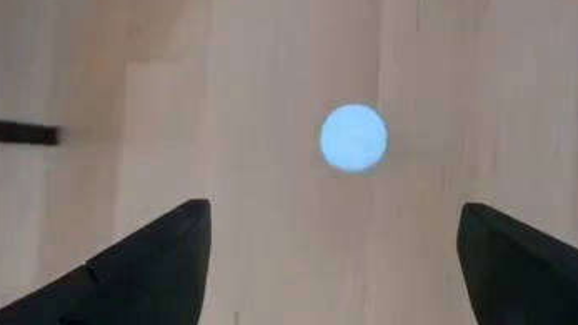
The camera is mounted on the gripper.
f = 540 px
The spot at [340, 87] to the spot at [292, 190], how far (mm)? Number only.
59
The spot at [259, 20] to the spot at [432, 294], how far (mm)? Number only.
166
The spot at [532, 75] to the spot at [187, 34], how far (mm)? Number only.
180
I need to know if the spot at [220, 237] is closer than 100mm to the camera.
No.
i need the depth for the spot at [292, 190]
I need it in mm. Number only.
282
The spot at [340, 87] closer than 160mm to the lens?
No.
